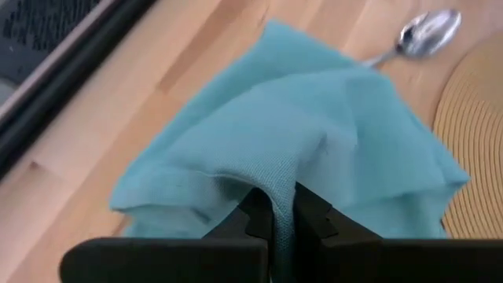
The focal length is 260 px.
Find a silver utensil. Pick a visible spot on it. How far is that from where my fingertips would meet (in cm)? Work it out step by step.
Where the fingertips would meet: pixel (277, 188), depth ≈ 11.0 cm
Silver utensil: pixel (428, 32), depth ≈ 25.5 cm
Forward = object depth - fingertip depth = 25.5 - 11.0 = 14.5 cm
Right of the fingertips ≈ 16.7 cm
Down from the fingertips ≈ -13.2 cm
Distance = √(forward² + right² + down²) = √(14.5² + 16.7² + (-13.2)²) = 25.8 cm
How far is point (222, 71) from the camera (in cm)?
23.3
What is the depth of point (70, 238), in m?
0.19
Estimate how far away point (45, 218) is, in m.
0.19
